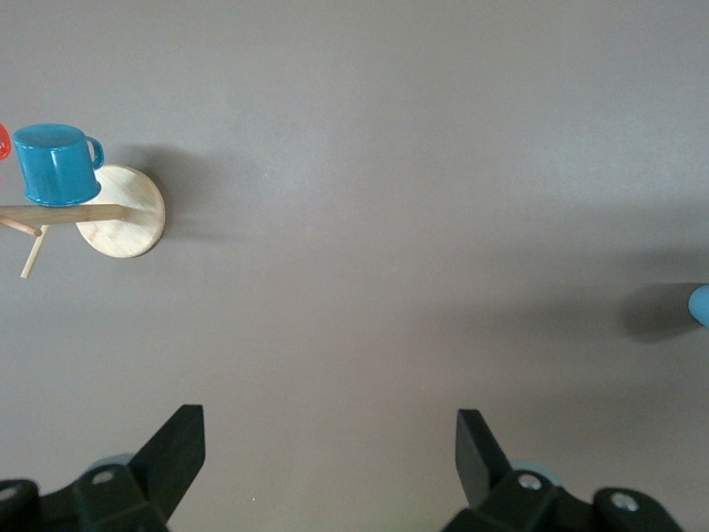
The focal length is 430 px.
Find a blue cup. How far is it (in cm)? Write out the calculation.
Position in the image: (58, 165)
Opposite edges: (58, 124), (58, 206)
Span in pixels = 206 - 124 = 82 px
True span ≈ 8.9 cm
Depth = focal length * true span / span in pixels = 430 * 8.9 / 82 = 46.7 cm
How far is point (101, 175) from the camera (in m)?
0.59
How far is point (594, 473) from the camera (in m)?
0.63
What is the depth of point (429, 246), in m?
0.59
